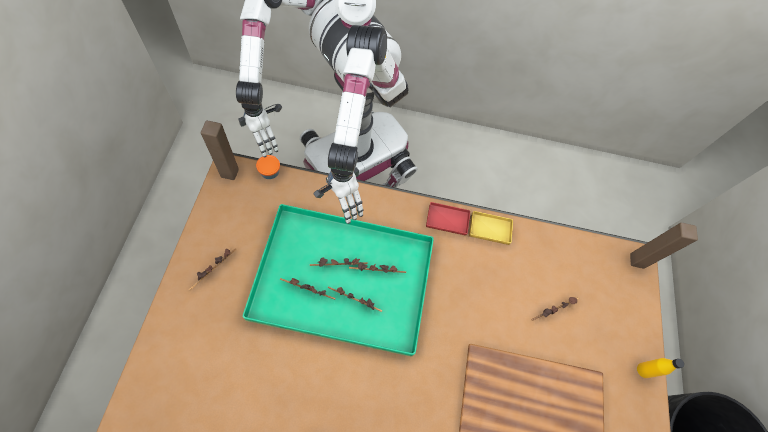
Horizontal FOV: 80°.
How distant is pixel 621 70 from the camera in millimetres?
2479

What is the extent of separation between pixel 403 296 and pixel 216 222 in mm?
783

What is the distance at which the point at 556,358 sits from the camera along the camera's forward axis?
167.4cm

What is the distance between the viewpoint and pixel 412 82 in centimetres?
286.9

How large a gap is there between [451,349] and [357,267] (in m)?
0.459

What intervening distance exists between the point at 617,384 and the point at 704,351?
43.13 inches

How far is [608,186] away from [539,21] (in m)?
1.248

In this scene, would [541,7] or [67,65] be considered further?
[541,7]

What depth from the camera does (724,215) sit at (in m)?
2.437

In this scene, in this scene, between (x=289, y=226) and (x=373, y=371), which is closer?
(x=373, y=371)

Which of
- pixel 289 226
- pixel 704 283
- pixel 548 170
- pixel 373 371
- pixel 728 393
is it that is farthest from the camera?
pixel 548 170

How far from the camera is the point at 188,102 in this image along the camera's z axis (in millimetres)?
2972

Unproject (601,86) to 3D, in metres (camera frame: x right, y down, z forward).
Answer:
(1.244, -0.741, 2.605)

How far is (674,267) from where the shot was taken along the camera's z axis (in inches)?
108.35

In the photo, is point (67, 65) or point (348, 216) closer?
point (348, 216)

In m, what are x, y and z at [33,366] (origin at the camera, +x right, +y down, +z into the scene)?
(-1.555, 0.668, 2.020)

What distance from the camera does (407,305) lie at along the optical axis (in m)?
1.704

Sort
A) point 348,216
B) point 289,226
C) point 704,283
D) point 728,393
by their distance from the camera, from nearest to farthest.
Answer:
point 348,216 → point 289,226 → point 728,393 → point 704,283

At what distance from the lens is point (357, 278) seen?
5.679ft

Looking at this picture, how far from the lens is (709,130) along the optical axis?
9.006 ft

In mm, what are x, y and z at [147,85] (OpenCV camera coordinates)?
(-1260, -695, 2426)

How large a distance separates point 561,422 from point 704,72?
1.992 metres

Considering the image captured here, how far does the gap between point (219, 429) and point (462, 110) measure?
2322mm
